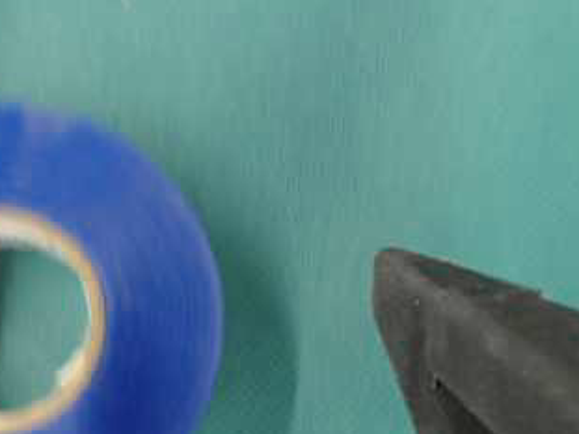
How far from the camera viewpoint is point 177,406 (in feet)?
0.635

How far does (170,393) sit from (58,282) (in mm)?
32

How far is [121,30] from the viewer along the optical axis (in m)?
0.221

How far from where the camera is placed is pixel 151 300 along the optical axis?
19.8cm

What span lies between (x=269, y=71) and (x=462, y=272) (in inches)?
3.59

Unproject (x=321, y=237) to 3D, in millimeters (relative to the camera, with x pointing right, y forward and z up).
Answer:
(6, 216, -4)

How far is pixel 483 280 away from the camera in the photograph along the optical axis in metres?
0.135

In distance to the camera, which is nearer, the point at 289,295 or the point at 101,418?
the point at 101,418

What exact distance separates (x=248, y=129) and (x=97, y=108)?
0.091 ft

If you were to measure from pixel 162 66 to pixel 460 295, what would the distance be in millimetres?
107

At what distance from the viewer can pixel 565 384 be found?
0.330ft

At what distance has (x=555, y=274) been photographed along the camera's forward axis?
21.7cm

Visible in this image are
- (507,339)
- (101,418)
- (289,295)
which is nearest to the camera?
(507,339)

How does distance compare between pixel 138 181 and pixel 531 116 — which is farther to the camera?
pixel 531 116

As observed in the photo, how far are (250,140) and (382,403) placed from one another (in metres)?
0.052

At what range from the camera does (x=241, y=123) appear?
0.219 meters

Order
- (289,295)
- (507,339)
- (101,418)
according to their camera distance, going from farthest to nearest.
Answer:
(289,295)
(101,418)
(507,339)

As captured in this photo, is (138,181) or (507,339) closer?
(507,339)

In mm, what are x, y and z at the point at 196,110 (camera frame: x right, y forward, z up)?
(-17, 219, 19)

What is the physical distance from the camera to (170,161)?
0.217m

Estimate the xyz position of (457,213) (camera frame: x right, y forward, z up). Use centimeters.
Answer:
(2.9, 21.8, 0.1)

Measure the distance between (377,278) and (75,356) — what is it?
68 millimetres

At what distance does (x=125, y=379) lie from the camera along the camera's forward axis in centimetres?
19.5
